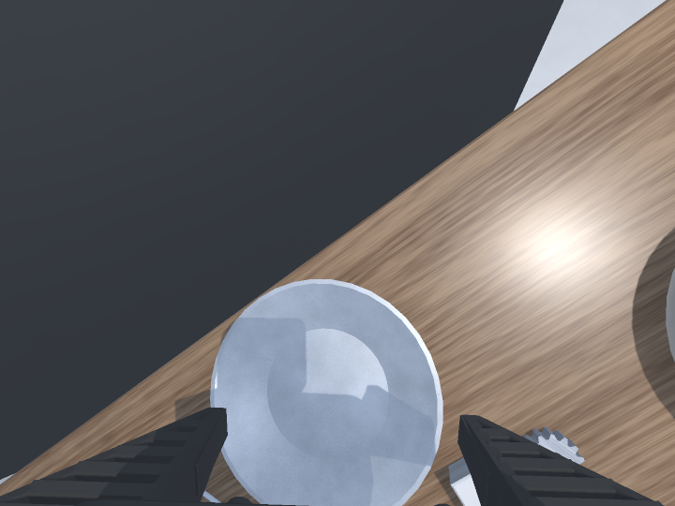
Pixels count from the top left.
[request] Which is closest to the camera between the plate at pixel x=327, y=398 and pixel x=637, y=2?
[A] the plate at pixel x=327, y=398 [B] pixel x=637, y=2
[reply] [A] the plate at pixel x=327, y=398
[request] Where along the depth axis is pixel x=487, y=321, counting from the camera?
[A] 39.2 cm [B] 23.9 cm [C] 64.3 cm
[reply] [B] 23.9 cm
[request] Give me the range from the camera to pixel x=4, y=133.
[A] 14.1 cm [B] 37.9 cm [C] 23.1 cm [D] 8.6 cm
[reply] [C] 23.1 cm
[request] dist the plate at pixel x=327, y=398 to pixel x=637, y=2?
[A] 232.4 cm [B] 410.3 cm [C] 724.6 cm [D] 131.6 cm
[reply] [D] 131.6 cm
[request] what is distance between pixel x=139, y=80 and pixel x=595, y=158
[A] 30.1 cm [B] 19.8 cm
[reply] [A] 30.1 cm
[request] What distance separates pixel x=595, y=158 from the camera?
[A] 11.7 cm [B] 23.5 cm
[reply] [B] 23.5 cm
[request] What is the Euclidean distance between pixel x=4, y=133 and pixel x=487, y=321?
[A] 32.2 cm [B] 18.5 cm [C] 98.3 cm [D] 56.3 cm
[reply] [A] 32.2 cm
